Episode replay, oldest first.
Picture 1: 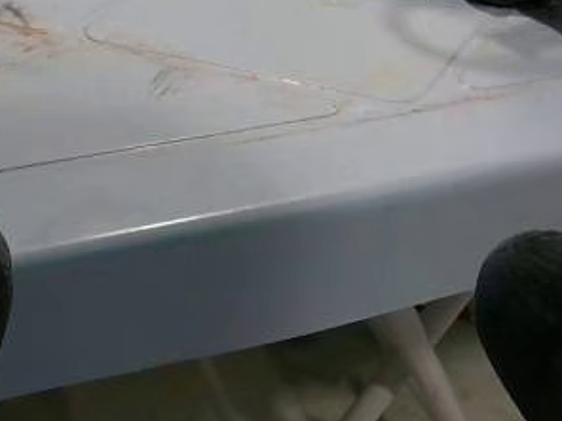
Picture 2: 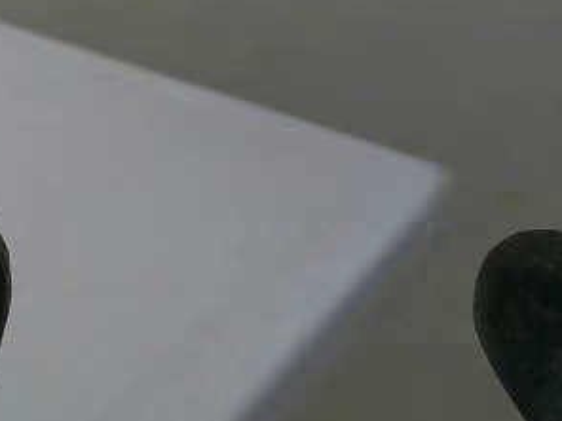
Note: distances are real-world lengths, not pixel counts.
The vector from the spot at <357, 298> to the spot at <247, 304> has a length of 54 mm.
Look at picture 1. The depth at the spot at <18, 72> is 219 mm.
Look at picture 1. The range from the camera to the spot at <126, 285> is 172 mm.
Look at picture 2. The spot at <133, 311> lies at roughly 298 mm from the camera.
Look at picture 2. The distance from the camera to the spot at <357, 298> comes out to 346 mm.
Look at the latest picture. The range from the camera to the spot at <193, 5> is 799 mm.
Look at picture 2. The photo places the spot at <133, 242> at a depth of 344 mm.
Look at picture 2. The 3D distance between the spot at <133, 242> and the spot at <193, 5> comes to 510 mm.
